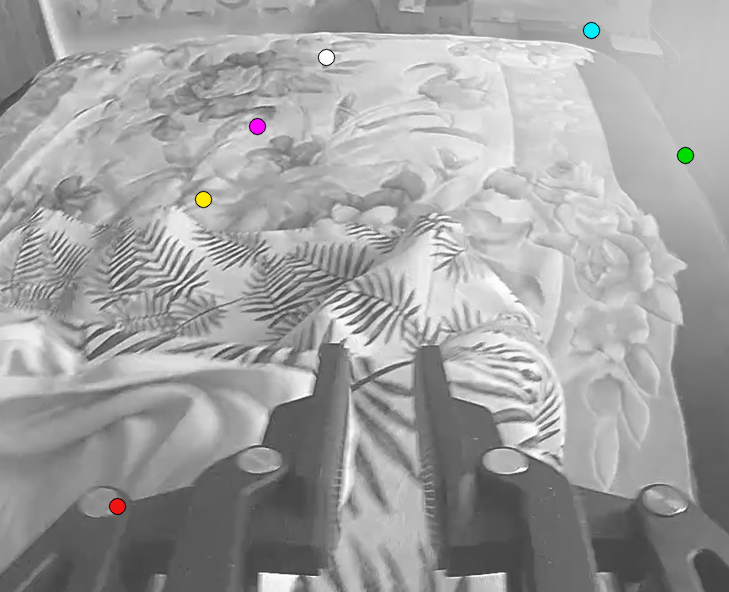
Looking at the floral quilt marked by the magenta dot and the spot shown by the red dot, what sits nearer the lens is the spot shown by the red dot.
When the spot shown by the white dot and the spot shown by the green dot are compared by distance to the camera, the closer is the spot shown by the white dot.
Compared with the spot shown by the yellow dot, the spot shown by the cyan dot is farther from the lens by 79 centimetres.
